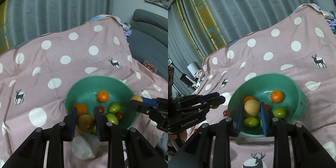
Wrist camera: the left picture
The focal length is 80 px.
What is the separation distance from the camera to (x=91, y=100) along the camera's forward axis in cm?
28.5

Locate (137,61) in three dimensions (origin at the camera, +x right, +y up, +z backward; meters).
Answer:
(0.424, 0.189, -0.513)

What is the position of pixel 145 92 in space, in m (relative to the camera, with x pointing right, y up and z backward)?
(0.323, -0.039, -0.329)

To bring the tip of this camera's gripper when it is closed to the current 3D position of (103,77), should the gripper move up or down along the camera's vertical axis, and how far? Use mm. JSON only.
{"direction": "up", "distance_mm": 66}

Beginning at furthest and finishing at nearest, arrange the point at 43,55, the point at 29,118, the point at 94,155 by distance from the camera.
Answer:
the point at 43,55 → the point at 29,118 → the point at 94,155

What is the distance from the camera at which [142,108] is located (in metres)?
0.096

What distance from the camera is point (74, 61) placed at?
1.596 feet

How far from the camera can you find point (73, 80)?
372 millimetres

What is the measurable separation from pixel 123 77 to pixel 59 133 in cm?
43.0

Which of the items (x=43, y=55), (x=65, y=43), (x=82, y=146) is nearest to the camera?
(x=82, y=146)

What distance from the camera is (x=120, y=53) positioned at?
1.629 ft

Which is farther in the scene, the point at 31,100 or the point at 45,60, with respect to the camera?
the point at 45,60

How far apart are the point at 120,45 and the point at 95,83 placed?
42.1 centimetres

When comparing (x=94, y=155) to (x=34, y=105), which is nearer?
(x=94, y=155)

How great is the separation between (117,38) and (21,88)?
2.322 ft

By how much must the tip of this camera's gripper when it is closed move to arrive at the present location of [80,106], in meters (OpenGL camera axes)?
(-0.013, -0.025, -0.098)

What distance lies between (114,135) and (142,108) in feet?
0.250

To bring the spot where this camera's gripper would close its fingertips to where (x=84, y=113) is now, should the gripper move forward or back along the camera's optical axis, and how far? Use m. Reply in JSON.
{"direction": "forward", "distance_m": 0.095}

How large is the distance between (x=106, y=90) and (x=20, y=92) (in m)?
0.413

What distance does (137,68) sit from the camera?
511mm

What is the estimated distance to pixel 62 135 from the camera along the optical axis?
0.064 metres

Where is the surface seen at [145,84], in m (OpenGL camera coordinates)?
(0.390, 0.005, -0.392)

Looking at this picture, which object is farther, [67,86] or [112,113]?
[67,86]

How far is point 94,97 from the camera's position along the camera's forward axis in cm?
29.4

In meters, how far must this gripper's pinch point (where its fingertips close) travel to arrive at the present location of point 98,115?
0.039

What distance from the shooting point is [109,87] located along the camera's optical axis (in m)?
0.289

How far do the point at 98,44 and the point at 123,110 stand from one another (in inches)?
18.21
